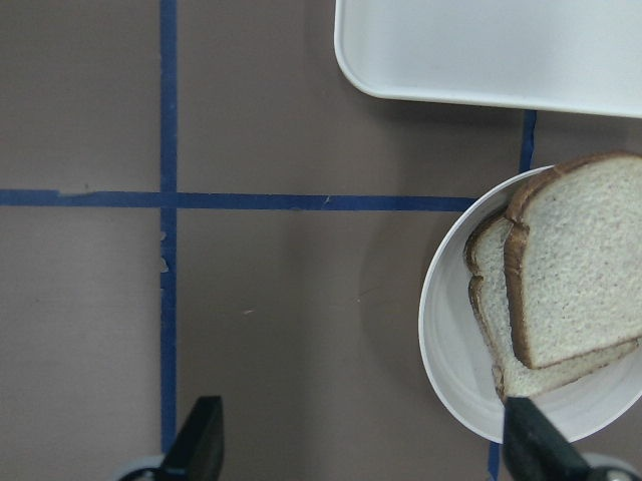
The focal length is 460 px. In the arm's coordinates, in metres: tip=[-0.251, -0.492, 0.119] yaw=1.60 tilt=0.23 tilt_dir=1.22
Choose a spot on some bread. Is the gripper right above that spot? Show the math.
Bread: at (574, 246)
Going straight down, the gripper lands at: (299, 298)
Error right in the picture ≈ 0.152 m
Error up in the picture ≈ 0.034 m
Picture right, in the arm's axes = (cos(yaw), sin(yaw)) = (cos(1.60), sin(1.60)) = (-0.029, 1.000)
Picture up, in the arm's axes = (-sin(yaw), cos(yaw)) = (-1.000, -0.029)
Move = error right · picture right + error up · picture up = 0.152 · (-0.029, 1.000) + 0.034 · (-1.000, -0.029) = (-0.038, 0.151) m
Target = tip + move = (-0.251, -0.492) + (-0.038, 0.151) = (-0.289, -0.341) m
Distance to move = √((-0.038)² + 0.151²) = 0.156 m
Lined up (within 0.02 m)? 0.156 ≥ 0.02, so no
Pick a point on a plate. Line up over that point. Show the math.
Plate: at (455, 355)
Going straight down, the gripper lands at: (299, 298)
Error right in the picture ≈ 0.100 m
Error up in the picture ≈ -0.043 m
Picture right, in the arm's axes = (cos(yaw), sin(yaw)) = (cos(1.60), sin(1.60)) = (-0.029, 1.000)
Picture up, in the arm's axes = (-sin(yaw), cos(yaw)) = (-1.000, -0.029)
Move = error right · picture right + error up · picture up = 0.100 · (-0.029, 1.000) + (-0.043) · (-1.000, -0.029) = (0.040, 0.101) m
Target = tip + move = (-0.251, -0.492) + (0.040, 0.101) = (-0.211, -0.391) m
Distance to move = √(0.040² + 0.101²) = 0.109 m
Already lined up (within 0.02 m)? 0.109 ≥ 0.02, so no
